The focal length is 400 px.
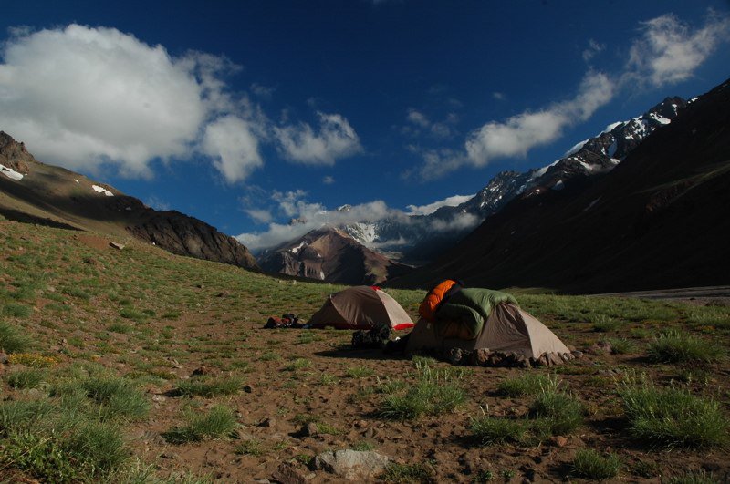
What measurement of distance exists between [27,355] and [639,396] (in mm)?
12045

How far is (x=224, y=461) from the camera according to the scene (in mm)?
5473

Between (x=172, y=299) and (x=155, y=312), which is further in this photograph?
(x=172, y=299)

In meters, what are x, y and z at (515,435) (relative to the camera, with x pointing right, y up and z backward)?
(2.28, -2.93, -6.02)

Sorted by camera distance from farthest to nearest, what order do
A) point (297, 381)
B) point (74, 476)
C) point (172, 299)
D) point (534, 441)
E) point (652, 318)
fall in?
point (172, 299) → point (652, 318) → point (297, 381) → point (534, 441) → point (74, 476)

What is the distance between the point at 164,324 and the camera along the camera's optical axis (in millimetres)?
18391

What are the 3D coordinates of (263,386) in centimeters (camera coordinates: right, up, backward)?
(-246, -350, -959)

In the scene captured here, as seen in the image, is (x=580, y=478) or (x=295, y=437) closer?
(x=580, y=478)

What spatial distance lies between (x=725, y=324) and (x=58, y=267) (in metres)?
30.5

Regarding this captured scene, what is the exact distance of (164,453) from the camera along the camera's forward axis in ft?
17.6

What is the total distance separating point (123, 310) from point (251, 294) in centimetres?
1347

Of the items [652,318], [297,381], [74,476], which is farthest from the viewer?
[652,318]

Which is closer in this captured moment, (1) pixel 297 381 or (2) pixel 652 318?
(1) pixel 297 381

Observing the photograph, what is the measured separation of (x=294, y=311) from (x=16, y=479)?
21.7 m

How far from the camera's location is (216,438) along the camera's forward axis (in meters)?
6.14

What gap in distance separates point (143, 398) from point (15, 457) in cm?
322

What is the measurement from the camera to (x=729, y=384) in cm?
804

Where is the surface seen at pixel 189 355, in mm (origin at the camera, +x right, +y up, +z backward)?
(-5935, -3823, -13414)

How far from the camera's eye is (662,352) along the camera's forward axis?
1027 centimetres

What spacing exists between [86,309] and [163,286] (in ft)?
39.9

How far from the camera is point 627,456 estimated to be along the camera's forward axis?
5426 mm

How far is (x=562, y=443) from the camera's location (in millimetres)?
5852

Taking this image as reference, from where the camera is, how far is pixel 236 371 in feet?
36.3
